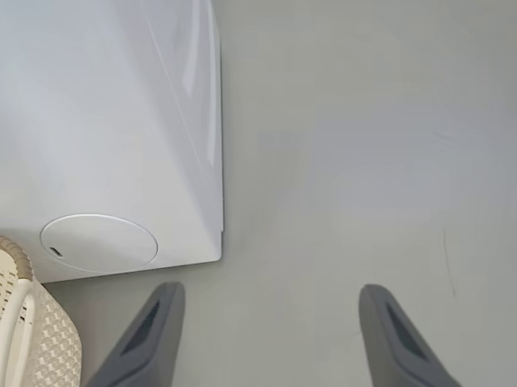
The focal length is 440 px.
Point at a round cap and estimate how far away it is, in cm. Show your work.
Position in the image: (97, 242)
Edge pixels: (41, 245), (158, 245)
Apparent size = 158 - 41 = 117 px
Real size ~ 10.8 cm
Depth = focal length * real size / apparent size = 440 * 10.8 / 117 = 40.6 cm
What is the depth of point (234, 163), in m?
0.546
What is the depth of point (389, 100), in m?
0.565
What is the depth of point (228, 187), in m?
0.526
